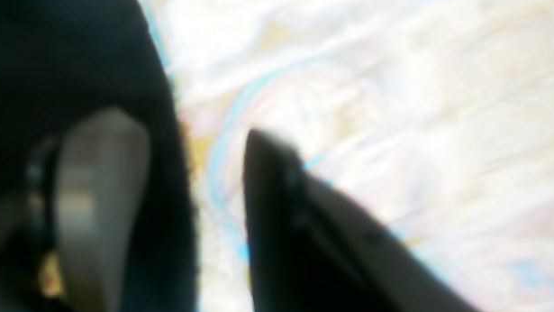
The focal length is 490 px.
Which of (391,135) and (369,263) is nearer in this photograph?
(369,263)

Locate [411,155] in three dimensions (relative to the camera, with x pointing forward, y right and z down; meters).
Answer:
(0.203, 0.049, 0.000)

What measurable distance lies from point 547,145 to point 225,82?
13.8 cm

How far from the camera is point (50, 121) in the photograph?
5.50 inches

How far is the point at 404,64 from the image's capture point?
20.1 cm

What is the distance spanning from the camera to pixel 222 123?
17.5 centimetres

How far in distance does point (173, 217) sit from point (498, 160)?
0.134 meters

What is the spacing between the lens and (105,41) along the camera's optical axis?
0.144 meters

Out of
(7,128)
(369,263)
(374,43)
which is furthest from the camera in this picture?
(374,43)

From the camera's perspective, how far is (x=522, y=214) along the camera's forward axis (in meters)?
0.224

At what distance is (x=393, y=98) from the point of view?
0.199 metres

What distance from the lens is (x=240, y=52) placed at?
0.176 m

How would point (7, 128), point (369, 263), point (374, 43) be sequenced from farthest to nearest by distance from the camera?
point (374, 43), point (7, 128), point (369, 263)

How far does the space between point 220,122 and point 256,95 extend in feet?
0.053

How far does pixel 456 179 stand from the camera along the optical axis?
0.211 metres

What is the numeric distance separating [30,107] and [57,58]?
0.055 ft

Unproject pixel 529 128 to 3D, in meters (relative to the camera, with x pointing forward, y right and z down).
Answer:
(0.223, 0.098, -0.010)

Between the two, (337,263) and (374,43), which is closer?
(337,263)

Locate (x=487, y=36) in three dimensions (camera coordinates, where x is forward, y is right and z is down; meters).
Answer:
(0.214, 0.079, -0.045)

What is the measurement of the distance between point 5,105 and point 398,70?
5.53 inches

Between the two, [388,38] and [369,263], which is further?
[388,38]

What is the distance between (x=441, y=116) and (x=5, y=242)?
173 millimetres

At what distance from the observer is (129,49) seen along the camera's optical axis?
150 millimetres
